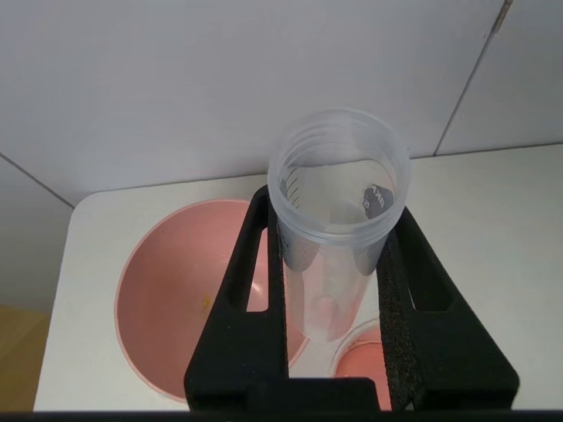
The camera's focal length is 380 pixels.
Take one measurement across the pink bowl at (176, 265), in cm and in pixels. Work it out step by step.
Physical span ≈ 13.2 cm
Opposite edges: (139, 376), (197, 203)
Apparent span = √((197 − 139)² + (376 − 203)²) = 182 px
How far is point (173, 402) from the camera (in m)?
0.321
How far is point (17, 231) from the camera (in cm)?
46.9
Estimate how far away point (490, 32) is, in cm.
26.1
